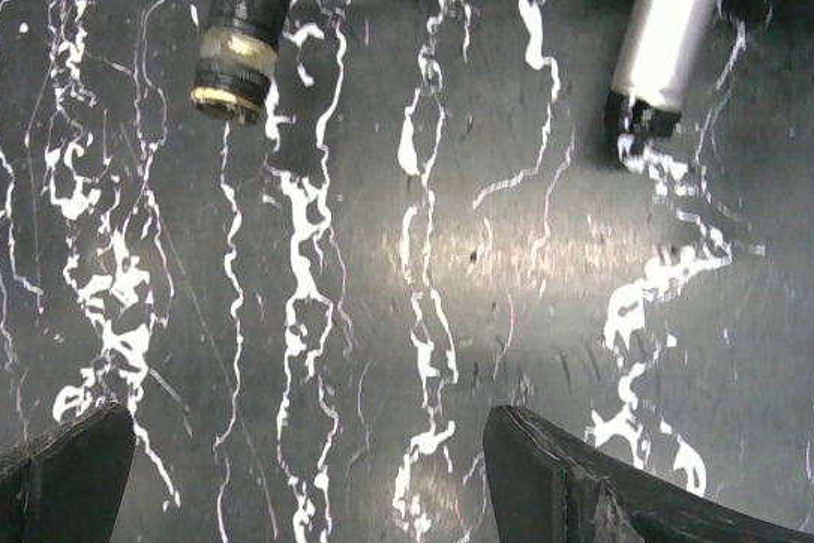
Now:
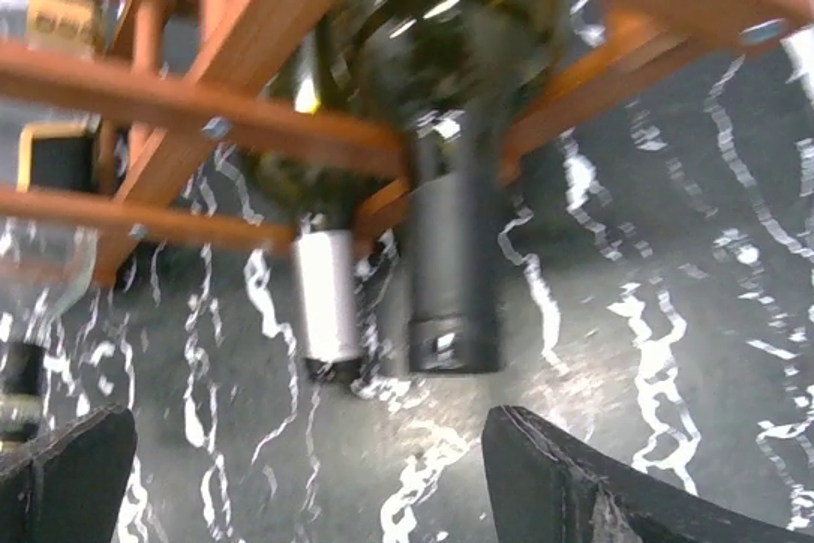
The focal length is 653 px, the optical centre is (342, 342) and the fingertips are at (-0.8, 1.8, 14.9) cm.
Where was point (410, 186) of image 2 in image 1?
out of view
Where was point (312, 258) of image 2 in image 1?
out of view
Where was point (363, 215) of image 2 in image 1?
out of view
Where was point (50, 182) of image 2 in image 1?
out of view
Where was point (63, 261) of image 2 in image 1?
out of view
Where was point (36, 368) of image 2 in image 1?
[286, 14]
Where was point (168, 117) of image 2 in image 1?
out of view
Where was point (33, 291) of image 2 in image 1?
out of view
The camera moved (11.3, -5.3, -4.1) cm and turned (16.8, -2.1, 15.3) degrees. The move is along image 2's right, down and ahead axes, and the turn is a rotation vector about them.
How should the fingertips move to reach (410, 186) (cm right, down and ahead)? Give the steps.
Match in image 1: out of view, so can't triangulate
Depth by eye ≈ 20.3 cm
Right of the camera = (x - centre x) * depth / focal length = (410 - 342) * 20.3 / 653 = 2.1 cm
Down from the camera = (y - centre y) * depth / focal length = (186 - 342) * 20.3 / 653 = -4.8 cm
From the fingertips = (right, down, depth) - fingertips = (2.1, -4.8, 20.3) - (-0.8, 1.8, 14.9) = (2.9, -6.6, 5.4) cm
If I closed now, would that point be between the fingertips? no
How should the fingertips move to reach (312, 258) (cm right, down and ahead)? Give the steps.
Match in image 1: out of view, so can't triangulate
Depth by eye ≈ 29.8 cm
Right of the camera = (x - centre x) * depth / focal length = (312 - 342) * 29.8 / 653 = -1.4 cm
Down from the camera = (y - centre y) * depth / focal length = (258 - 342) * 29.8 / 653 = -3.8 cm
From the fingertips = (right, down, depth) - fingertips = (-1.4, -3.8, 29.8) - (-0.8, 1.8, 14.9) = (-0.6, -5.6, 14.9) cm
If I closed now, would that point be between the fingertips? no
